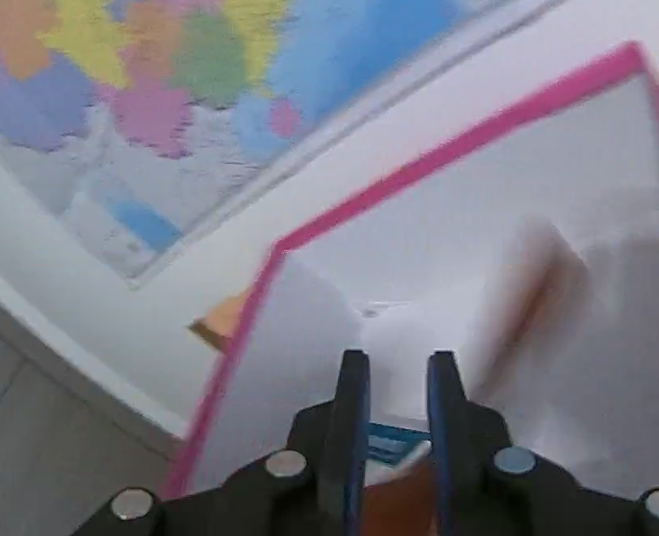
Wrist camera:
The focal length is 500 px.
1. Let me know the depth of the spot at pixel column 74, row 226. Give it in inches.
about 27.3 in
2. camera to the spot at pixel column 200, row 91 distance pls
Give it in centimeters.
about 38.0 cm
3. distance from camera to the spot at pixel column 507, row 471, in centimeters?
about 7.3 cm
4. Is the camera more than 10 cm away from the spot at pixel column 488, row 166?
yes
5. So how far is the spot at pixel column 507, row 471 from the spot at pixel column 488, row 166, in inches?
about 8.4 in
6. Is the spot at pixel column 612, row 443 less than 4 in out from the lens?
no
